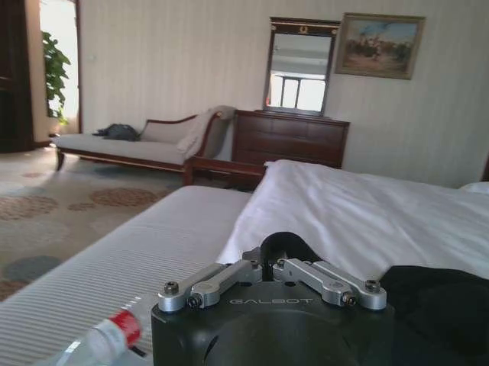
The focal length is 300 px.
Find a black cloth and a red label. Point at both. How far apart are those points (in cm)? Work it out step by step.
Black cloth: pixel (116, 131), depth ~ 347.9 cm
Red label: pixel (124, 319), depth ~ 50.7 cm
Offset across the image ~ 156.0 cm
Depth offset = 347.9 - 50.7 = 297.2 cm
Total distance = sqrt(offset across the image**2 + depth offset**2) = sqrt(156.0**2 + 297.2**2) = 335.7 cm
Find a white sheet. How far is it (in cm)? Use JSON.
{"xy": [369, 224], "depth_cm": 79.5}
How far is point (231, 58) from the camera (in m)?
3.422
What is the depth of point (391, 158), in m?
3.366
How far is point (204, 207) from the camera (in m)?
1.326
